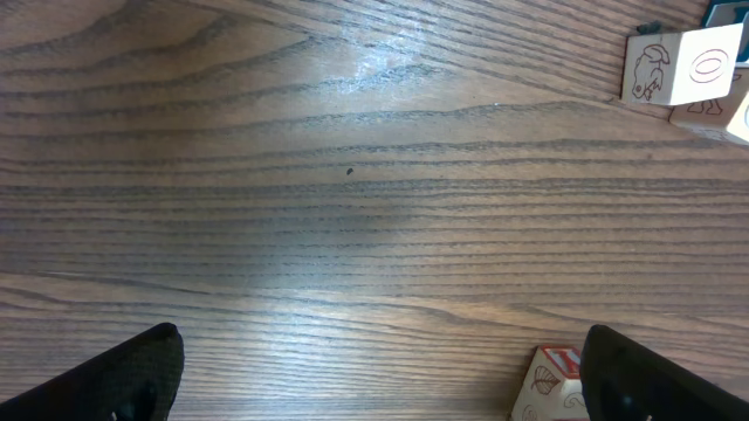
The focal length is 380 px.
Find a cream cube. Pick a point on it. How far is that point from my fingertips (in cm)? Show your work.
Where the fingertips would meet: at (372, 346), depth ≈ 9.5 cm
Cream cube: at (680, 63), depth ≈ 16.1 cm
Forward = object depth - fingertip depth = 16.1 - 9.5 = 6.6 cm
Right of the fingertips ≈ 13.1 cm
Down from the fingertips ≈ -9.7 cm
Distance = √(forward² + right² + down²) = √(6.6² + 13.1² + (-9.7)²) = 17.6 cm
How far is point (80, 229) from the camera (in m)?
0.162
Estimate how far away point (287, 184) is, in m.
0.174
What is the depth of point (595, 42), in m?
0.181
